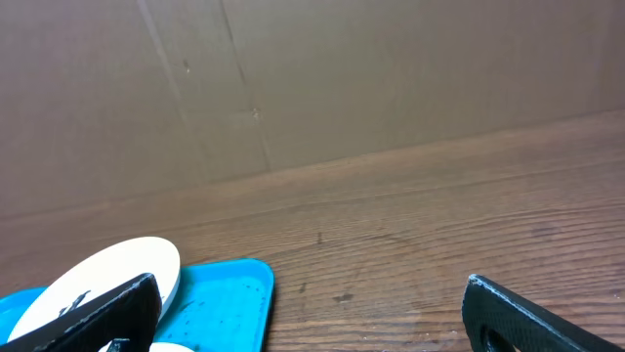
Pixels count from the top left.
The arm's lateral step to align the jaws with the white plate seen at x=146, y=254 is twenty-two centimetres to the left.
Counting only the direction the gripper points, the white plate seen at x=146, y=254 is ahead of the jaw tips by twenty-six centimetres.
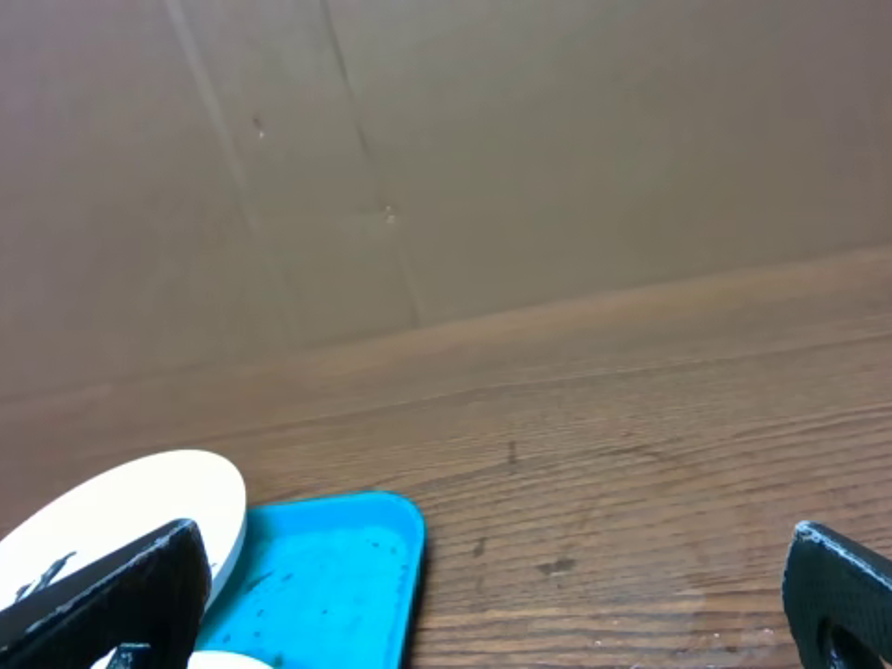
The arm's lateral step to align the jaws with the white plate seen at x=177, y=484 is twenty-two centimetres to the left.
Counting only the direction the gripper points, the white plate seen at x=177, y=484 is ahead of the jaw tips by twenty-six centimetres.
